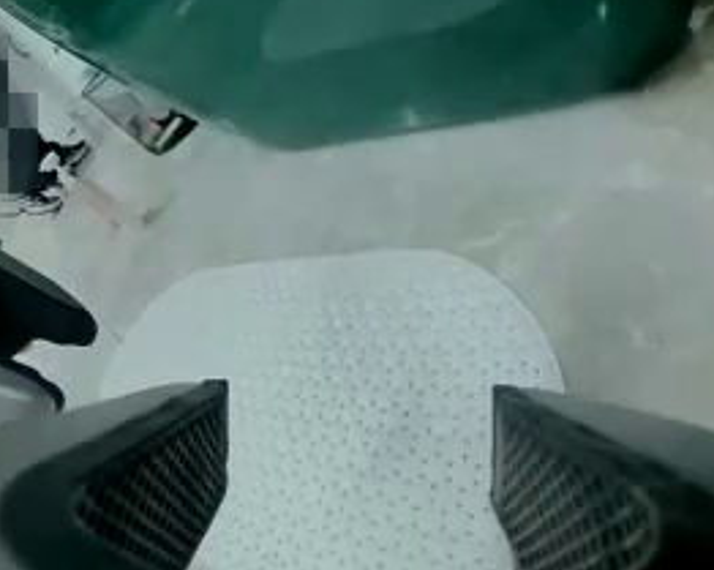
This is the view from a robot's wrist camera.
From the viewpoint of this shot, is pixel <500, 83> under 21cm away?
No.
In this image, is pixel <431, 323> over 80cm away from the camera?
No.
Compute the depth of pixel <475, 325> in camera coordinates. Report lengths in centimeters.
39.3cm.
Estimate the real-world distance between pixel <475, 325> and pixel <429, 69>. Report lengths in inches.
11.6in.
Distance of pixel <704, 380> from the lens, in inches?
10.6in.
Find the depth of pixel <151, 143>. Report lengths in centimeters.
102.5cm.
